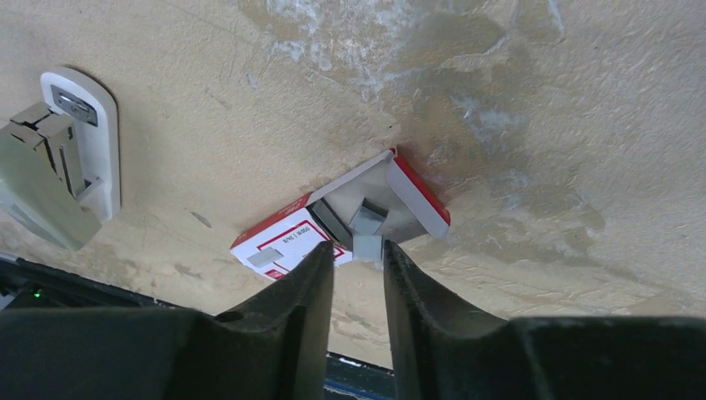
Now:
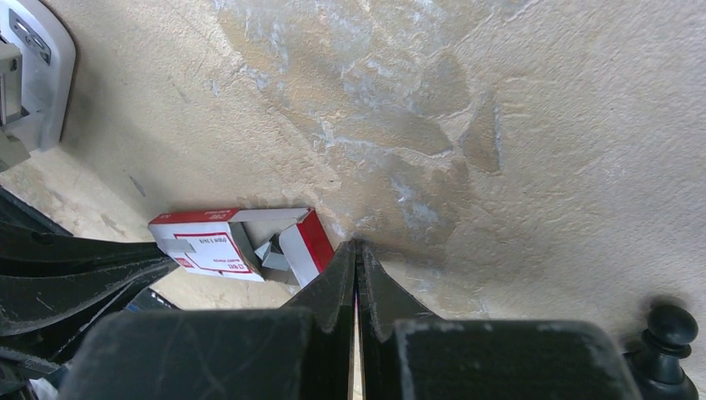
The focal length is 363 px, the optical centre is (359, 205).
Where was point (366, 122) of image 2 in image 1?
[410, 47]
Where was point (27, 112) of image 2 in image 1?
[89, 182]
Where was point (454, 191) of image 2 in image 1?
[519, 80]
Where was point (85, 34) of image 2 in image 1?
[119, 84]
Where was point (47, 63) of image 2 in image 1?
[95, 125]
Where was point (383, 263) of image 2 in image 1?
[464, 195]
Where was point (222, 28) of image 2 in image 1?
[245, 14]
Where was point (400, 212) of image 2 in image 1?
[469, 130]
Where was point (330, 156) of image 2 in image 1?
[383, 100]
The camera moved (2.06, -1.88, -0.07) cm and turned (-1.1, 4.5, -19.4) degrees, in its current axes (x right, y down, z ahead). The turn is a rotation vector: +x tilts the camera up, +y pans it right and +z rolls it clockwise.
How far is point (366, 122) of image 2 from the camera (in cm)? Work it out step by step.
Same point in image 1: (410, 47)
Lens distortion: small
With the camera's turn undone = (410, 47) rotated by (1.1, -4.5, 19.4) degrees = (432, 62)
Shift in x = 432 − 366 = 66 px
Pixels from centre = 432 − 359 = 73 px
Depth = (focal length × move right − pixels from centre × move ahead) ÷ shift = (363 × 2.06 − 73 × (-0.07)) ÷ 66 = (747.78 − (-5.11)) ÷ 66 = 752.89 ÷ 66 = 11.4 cm
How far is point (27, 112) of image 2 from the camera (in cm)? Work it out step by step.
Same point in image 1: (89, 182)
Lens distortion: small
With the camera's turn undone = (89, 182) rotated by (1.1, -4.5, 19.4) degrees = (68, 74)
Shift in x = 68 − 27 = 41 px
Pixels from centre = 68 − 359 = -291 px
Depth = (focal length × move right − pixels from centre × move ahead) ÷ shift = (363 × 2.06 − (-291) × (-0.07)) ÷ 41 = (747.78 − 20.37) ÷ 41 = 727.41 ÷ 41 = 17.7 cm
